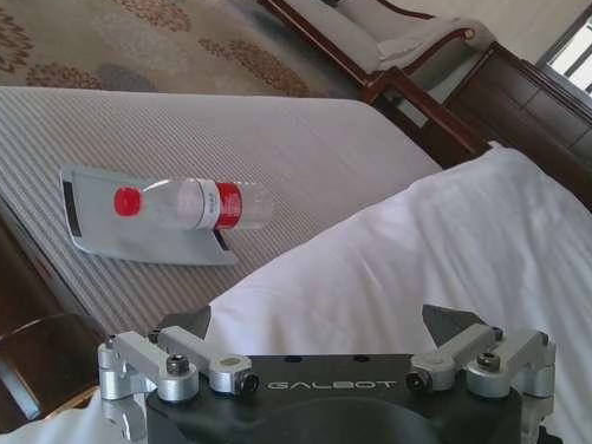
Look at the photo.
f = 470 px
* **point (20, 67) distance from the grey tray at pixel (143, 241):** 1240 millimetres
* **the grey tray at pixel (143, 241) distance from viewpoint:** 516 millimetres
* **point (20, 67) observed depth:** 1419 millimetres
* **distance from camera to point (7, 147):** 520 millimetres
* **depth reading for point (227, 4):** 3300 millimetres
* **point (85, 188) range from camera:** 528 millimetres
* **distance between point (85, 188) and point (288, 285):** 318 millimetres
